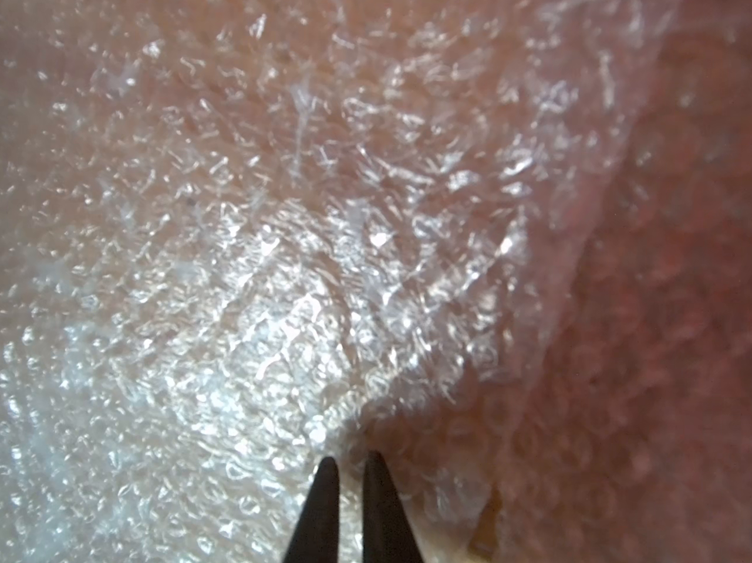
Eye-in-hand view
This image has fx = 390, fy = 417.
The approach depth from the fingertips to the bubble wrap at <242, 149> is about 34 mm.
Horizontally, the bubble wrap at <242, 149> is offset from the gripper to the left.
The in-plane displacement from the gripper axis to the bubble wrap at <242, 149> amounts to 28 mm left and 66 mm up.
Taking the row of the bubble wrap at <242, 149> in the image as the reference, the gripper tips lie below it.
